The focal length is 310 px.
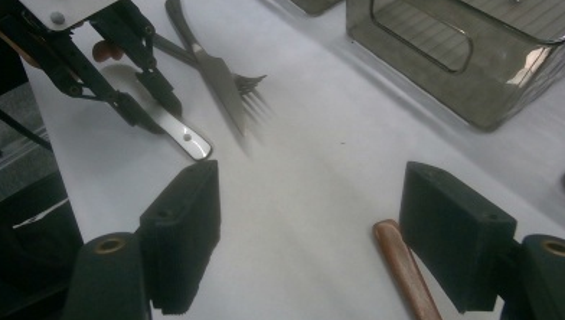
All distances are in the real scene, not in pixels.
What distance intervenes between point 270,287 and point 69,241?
0.200 meters

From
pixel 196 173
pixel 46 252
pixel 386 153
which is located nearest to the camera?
pixel 196 173

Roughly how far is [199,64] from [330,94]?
12.4 centimetres

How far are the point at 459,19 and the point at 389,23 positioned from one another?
0.350 feet

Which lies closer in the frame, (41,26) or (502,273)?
(502,273)

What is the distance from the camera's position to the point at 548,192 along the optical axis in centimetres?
18.8

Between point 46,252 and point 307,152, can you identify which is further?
point 46,252

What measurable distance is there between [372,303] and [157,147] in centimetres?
19.3

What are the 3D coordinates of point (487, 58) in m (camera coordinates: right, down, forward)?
(0.115, -0.057, 0.175)

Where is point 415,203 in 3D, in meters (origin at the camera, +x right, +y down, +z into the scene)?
(0.040, 0.013, 0.093)

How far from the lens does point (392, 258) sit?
0.177 meters

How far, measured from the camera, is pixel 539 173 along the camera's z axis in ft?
0.636

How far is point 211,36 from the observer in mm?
311

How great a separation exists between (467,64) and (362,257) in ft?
0.436

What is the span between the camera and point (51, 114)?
0.292 meters

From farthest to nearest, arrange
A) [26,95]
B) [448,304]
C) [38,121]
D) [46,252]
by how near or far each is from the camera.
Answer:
[26,95] → [38,121] → [46,252] → [448,304]

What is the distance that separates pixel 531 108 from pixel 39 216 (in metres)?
0.432

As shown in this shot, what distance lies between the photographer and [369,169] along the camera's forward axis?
0.214 meters

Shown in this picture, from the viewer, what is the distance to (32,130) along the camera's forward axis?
4.232 ft

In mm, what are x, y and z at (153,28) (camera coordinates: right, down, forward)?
(-96, -98, 232)

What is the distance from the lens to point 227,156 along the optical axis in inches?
9.35

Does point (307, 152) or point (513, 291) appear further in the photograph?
point (307, 152)

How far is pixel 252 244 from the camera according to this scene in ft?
0.657
